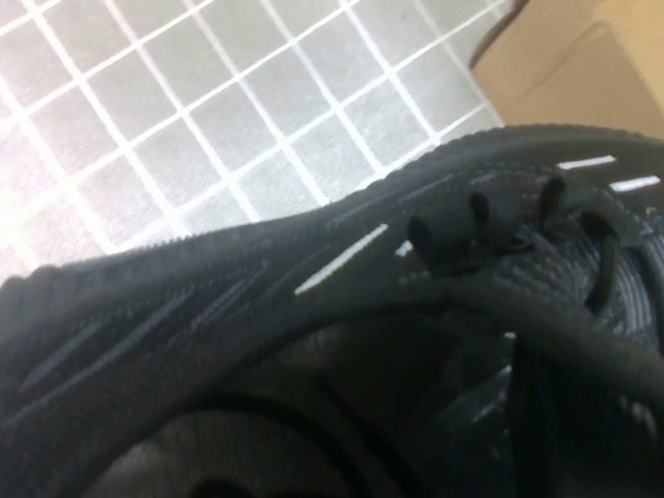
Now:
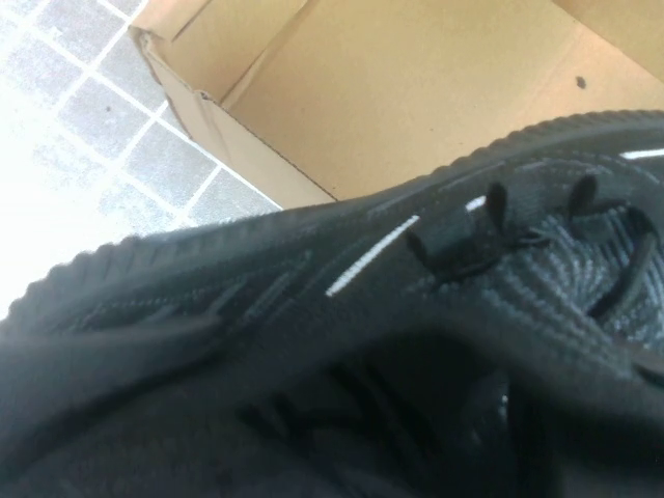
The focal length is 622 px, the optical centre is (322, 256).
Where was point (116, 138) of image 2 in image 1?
[397, 48]
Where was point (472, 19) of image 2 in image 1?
out of view
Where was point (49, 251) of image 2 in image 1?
[306, 129]
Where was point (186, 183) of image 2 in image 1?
[447, 111]
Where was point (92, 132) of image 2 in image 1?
[378, 35]
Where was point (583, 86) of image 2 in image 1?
out of view
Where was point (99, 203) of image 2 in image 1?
[363, 102]
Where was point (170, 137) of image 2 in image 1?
[446, 64]
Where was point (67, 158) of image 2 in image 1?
[349, 51]
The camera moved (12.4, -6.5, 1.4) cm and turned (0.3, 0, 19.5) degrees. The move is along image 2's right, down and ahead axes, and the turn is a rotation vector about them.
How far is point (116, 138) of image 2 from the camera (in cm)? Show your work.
In image 1: (397, 48)
Lens distortion: small
With the camera's turn undone = (397, 48) rotated by (-0.3, 0, -19.5) degrees = (324, 38)
Disparity in x = 324 - 116 = 208 px
Pixels from centre = 324 - 322 = 2 px
Depth = (focal length · move right - pixels from centre · move ahead) / disparity = (622 · 12.4 - 2 · 1.4) / 208 = (7712.8 - 2.8) / 208 = 7710 / 208 = 37.1 cm
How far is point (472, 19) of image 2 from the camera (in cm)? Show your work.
In image 1: out of view, so can't triangulate
Depth by eye ≈ 39.0 cm
